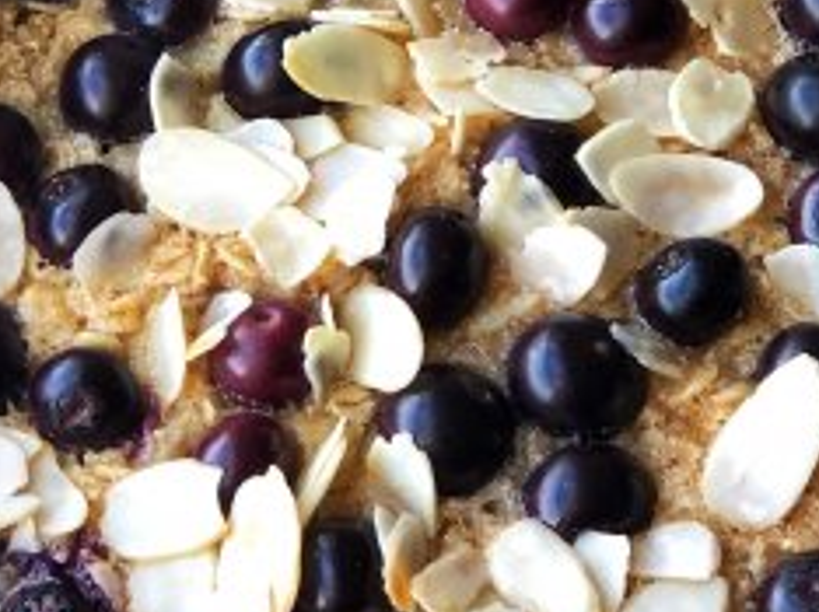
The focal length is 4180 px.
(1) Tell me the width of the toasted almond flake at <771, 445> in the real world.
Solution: Approximately 1.1 centimeters
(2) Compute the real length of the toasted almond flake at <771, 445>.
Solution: Approximately 2.1 centimeters
